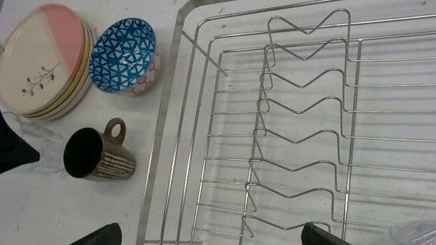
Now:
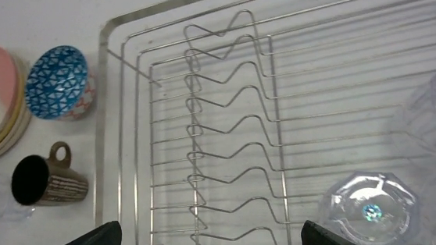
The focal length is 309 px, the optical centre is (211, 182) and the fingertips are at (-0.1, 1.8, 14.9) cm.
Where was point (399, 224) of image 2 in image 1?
out of view
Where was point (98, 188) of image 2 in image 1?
[151, 172]
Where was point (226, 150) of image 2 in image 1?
[287, 159]
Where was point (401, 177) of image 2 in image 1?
out of view
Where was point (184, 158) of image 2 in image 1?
[240, 159]
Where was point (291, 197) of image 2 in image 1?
[350, 222]
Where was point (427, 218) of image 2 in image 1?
out of view
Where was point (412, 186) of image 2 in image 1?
out of view
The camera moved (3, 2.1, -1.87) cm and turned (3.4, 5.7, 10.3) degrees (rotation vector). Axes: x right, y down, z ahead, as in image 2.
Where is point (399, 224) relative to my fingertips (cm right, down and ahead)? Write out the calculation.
In image 1: out of view, so can't triangulate
Estimated depth ≈ 22.1 cm
Right of the camera ≈ 13.6 cm
Down from the camera ≈ 3.0 cm
Offset = (right, down, depth) - fingertips = (13.6, 3.0, 22.1) - (-0.1, 1.8, 14.9) = (13.7, 1.2, 7.2) cm
Between the fingers? no
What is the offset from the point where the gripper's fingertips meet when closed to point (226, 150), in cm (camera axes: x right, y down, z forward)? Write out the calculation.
In image 1: (287, 159)
Lens distortion: small
Without the rotation = (287, 159) rotated by (-3.4, -5.7, -10.3) degrees = (251, 167)
Parallax in x = 251 - 226 = 25 px
Pixels from centre = 251 - 211 = 40 px
Depth = (focal length · move right - pixels from centre · move ahead) / parallax = (309 · 3 - 40 · (-1.87)) / 25 = (927 - (-74.8)) / 25 = 1001.8 / 25 = 40.1 cm
Right of the camera = (x - centre x) · depth / focal length = (226 - 211) · 40.1 / 309 = 1.9 cm
Down from the camera = (y - centre y) · depth / focal length = (150 - 182) · 40.1 / 309 = -4.2 cm
Offset = (right, down, depth) - fingertips = (1.9, -4.2, 40.1) - (-0.1, 1.8, 14.9) = (2.0, -6.0, 25.2) cm
Between the fingers? no
